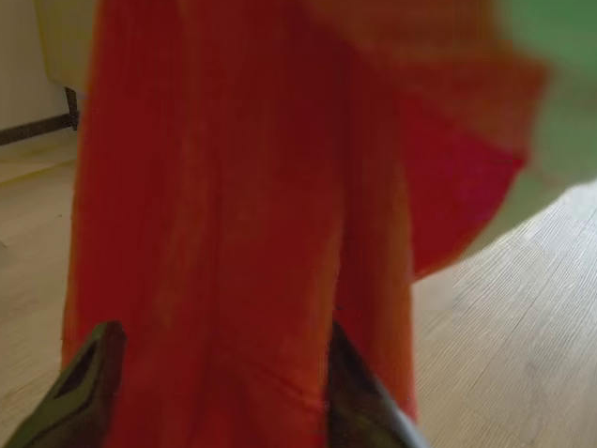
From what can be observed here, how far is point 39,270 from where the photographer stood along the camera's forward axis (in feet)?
2.767

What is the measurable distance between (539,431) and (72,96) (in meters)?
1.405

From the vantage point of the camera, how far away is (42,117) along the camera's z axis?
1.343 metres

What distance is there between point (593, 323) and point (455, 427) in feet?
1.374

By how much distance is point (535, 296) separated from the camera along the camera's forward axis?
1.004 meters

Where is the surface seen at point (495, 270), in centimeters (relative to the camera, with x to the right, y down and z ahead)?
(40.6, 10.0, 106.0)

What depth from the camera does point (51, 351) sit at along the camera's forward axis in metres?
0.688

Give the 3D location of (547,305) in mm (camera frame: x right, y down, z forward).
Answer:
(474, 161, 984)

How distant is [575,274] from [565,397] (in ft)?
1.247

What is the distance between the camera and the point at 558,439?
0.720 metres

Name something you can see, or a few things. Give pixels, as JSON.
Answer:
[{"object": "clothing", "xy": [221, 202]}]

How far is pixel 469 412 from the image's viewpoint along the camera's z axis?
73.2cm

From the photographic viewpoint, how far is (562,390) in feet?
2.630

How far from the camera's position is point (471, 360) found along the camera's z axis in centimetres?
82.5
